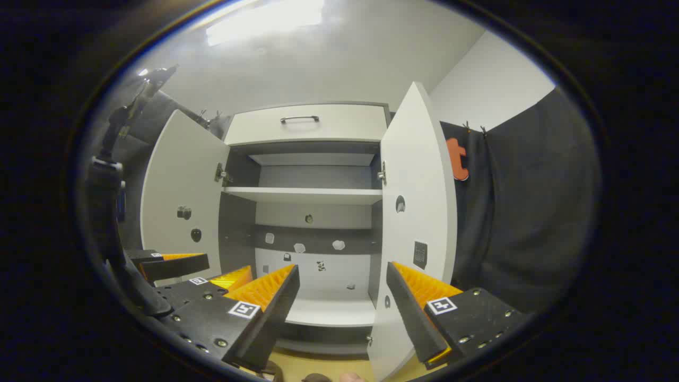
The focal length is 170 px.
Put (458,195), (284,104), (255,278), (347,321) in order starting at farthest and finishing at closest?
(458,195) → (255,278) → (284,104) → (347,321)

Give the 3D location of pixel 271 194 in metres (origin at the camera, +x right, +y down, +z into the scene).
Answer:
(-0.205, -0.001, 0.474)

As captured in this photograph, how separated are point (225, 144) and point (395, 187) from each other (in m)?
0.49

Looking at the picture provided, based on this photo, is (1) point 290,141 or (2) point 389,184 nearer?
(2) point 389,184

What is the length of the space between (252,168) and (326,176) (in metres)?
0.31

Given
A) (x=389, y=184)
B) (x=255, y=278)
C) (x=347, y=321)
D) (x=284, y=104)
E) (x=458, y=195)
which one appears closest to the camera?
(x=389, y=184)

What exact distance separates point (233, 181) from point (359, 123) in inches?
17.61

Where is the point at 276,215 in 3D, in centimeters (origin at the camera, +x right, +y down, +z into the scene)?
(-27.2, 9.8, 67.6)

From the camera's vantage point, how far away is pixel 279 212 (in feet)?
2.23

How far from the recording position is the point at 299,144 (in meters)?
0.45

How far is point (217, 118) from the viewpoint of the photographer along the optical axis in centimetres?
73.9

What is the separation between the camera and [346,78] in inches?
56.74

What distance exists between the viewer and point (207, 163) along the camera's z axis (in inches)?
13.38

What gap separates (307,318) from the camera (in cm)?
40.3

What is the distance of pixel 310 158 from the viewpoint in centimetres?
60.9

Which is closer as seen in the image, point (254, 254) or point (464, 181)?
point (254, 254)

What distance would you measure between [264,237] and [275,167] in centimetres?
34.6

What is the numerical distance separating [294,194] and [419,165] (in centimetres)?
33.8

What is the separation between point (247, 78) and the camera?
3.909 feet

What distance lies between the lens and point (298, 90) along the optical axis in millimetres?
1580

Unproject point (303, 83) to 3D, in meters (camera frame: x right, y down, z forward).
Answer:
(-0.408, -1.394, 1.470)

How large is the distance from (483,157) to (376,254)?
89.2cm

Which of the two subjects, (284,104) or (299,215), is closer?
(284,104)
